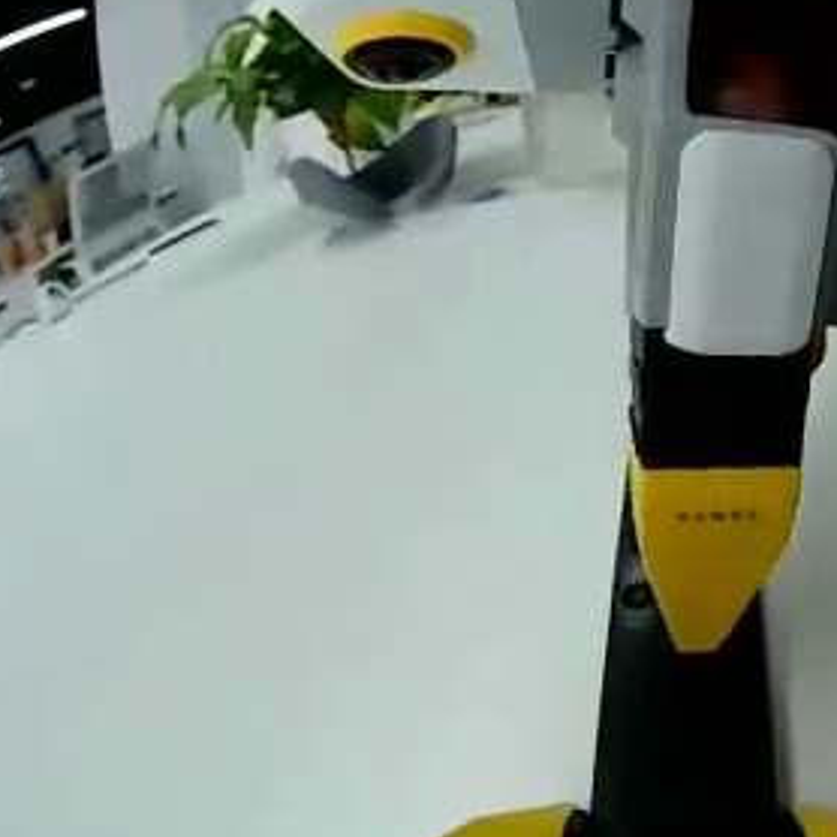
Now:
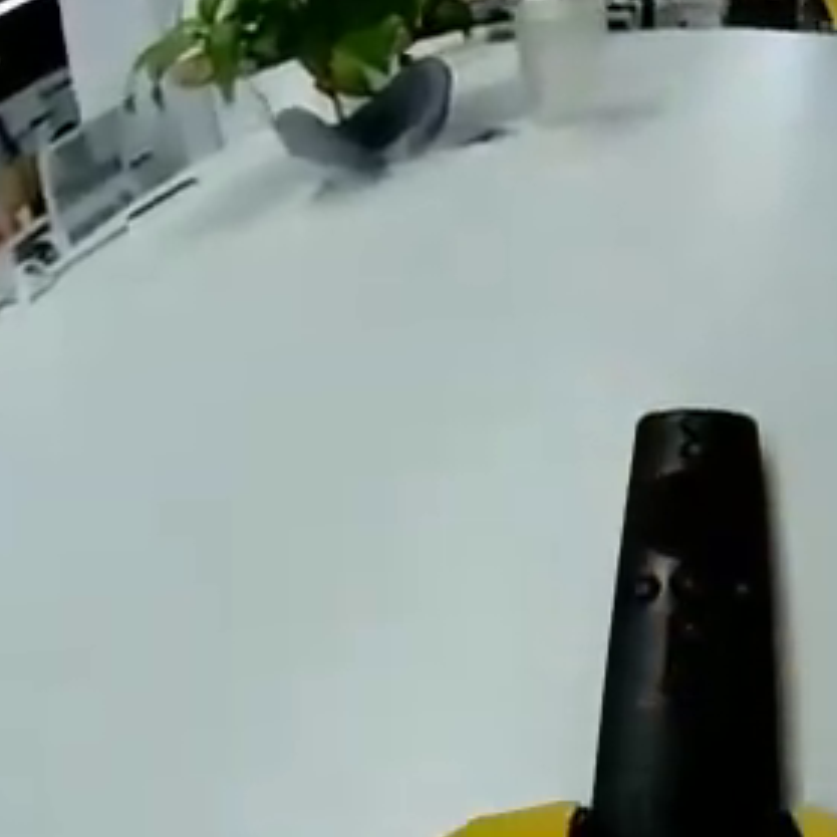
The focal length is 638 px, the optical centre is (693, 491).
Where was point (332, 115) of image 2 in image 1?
[344, 168]
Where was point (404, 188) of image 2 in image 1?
[413, 238]
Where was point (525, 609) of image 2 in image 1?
[470, 623]
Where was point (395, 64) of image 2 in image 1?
[405, 122]
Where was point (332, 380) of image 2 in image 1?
[322, 413]
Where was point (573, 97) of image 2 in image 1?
[575, 160]
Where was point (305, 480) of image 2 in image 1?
[287, 500]
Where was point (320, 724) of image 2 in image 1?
[273, 715]
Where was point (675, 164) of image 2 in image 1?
hidden
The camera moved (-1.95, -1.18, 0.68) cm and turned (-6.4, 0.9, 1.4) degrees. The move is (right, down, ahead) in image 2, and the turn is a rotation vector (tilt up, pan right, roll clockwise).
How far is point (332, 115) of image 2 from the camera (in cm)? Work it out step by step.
In image 1: (344, 168)
Lens distortion: too large to triangulate
Depth ≈ 47.8 cm
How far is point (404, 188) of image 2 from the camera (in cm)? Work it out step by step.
In image 1: (413, 238)
Lens distortion: too large to triangulate
Depth ≈ 41.3 cm
